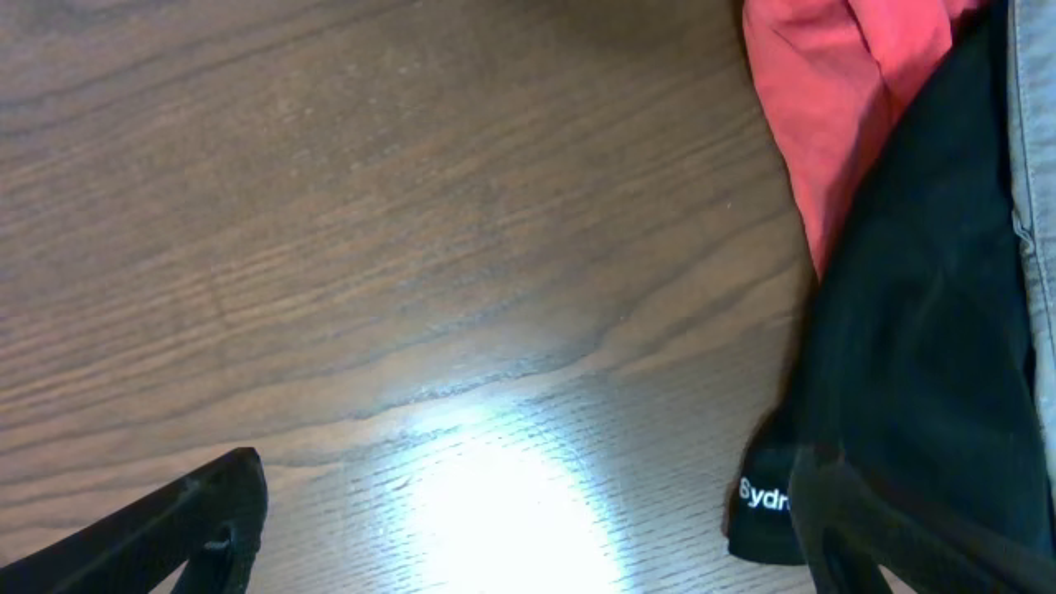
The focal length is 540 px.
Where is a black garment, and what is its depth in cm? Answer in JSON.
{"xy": [914, 362], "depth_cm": 23.1}
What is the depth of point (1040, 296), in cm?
21.9
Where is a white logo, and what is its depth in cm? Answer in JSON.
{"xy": [771, 497], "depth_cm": 25.0}
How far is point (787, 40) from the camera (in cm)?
22.0
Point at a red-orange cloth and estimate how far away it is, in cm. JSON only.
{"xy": [845, 55], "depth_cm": 22.2}
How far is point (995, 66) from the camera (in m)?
0.21
